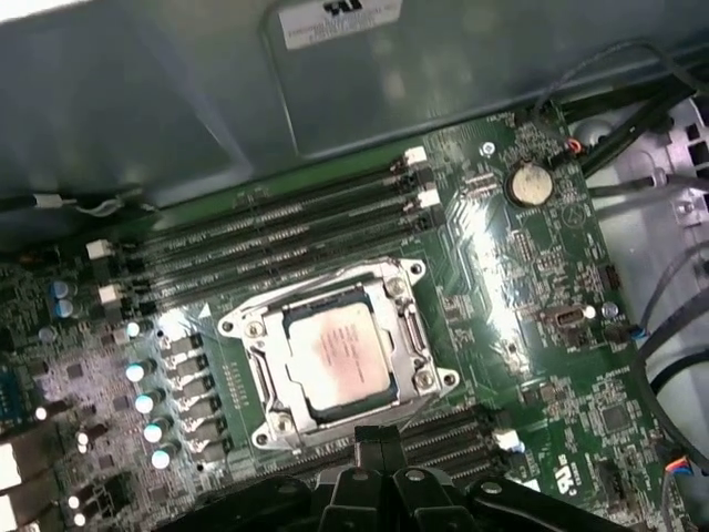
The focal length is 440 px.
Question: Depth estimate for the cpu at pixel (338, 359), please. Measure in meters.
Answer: 0.203 meters

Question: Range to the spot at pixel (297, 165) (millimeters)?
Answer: 210 millimeters

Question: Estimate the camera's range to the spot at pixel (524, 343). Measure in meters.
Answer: 0.216 meters

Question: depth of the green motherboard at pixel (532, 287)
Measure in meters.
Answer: 0.217 meters

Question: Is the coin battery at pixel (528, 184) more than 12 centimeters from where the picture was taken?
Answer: Yes

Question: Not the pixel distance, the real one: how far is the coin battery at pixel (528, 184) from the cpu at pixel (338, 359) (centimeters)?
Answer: 12.4 centimeters

